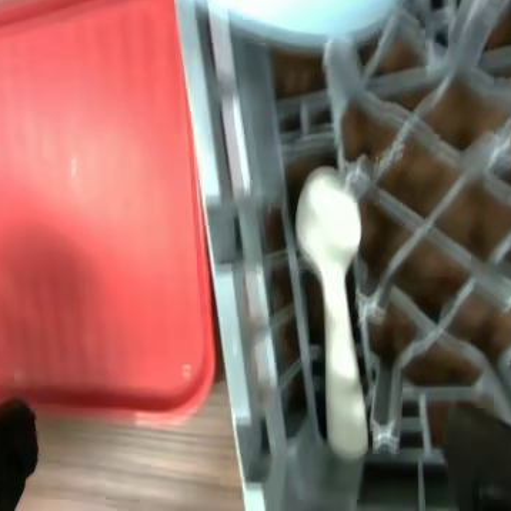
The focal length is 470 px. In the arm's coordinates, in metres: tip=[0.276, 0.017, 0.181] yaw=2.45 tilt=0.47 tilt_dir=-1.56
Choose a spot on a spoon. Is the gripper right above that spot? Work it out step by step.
Spoon: pixel (336, 311)
Where the gripper would land: (334, 295)
Error right in the picture ≈ 0.001 m
Error up in the picture ≈ -0.009 m
Picture right, in the arm's axes = (cos(yaw), sin(yaw)) = (cos(2.45), sin(2.45)) = (-0.770, 0.638)
Picture up, in the arm's axes = (-sin(yaw), cos(yaw)) = (-0.638, -0.770)
Move = error right × picture right + error up × picture up = 0.001 × (-0.770, 0.638) + (-0.009) × (-0.638, -0.770) = (0.005, 0.008) m
Goal = tip + move = (0.276, 0.017) + (0.005, 0.008) = (0.281, 0.025) m
Distance to move = √(0.005² + 0.008²) = 0.009 m
Lined up (within 0.02 m)? 0.009 < 0.02, so yes
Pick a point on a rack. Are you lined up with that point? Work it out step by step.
Rack: pixel (471, 211)
Where the gripper would land: (334, 295)
Error right in the picture ≈ 0.069 m
Error up in the picture ≈ 0.045 m
Picture right, in the arm's axes = (cos(yaw), sin(yaw)) = (cos(2.45), sin(2.45)) = (-0.770, 0.638)
Picture up, in the arm's axes = (-sin(yaw), cos(yaw)) = (-0.638, -0.770)
Move = error right × picture right + error up × picture up = 0.069 × (-0.770, 0.638) + 0.045 × (-0.638, -0.770) = (-0.082, 0.009) m
Goal = tip + move = (0.276, 0.017) + (-0.082, 0.009) = (0.194, 0.026) m
Distance to move = √((-0.082)² + 0.009²) = 0.082 m
Lined up (within 0.02 m)? 0.082 ≥ 0.02, so no
